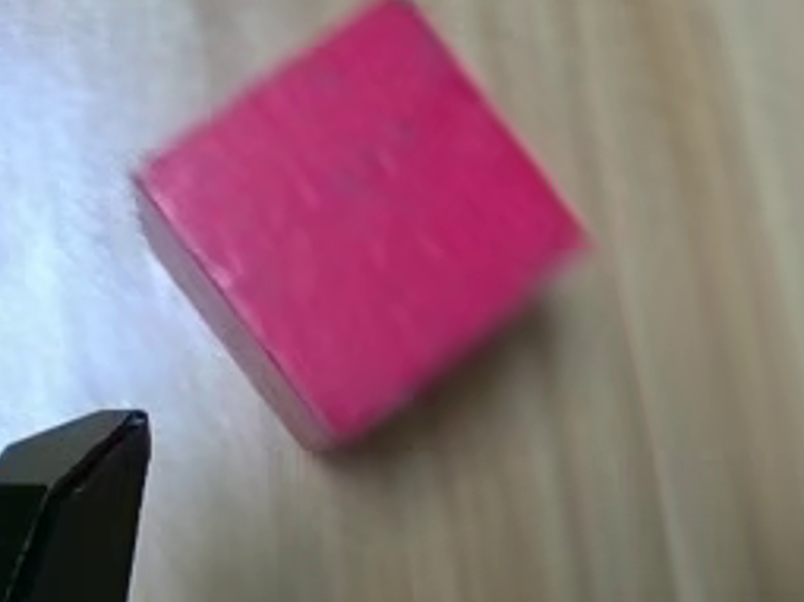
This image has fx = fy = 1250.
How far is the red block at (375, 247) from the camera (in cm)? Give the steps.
Actual size ≈ 4.0 cm
Edges: (252, 86), (459, 356)
Size in pixels = √((459 − 252)² + (356 − 86)²) = 340 px
Distance = focal length × actual size / size in pixels = 1250 × 4.0 / 340 = 14.7 cm
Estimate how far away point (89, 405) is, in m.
0.175
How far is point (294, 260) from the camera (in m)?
0.144
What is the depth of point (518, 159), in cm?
15.0
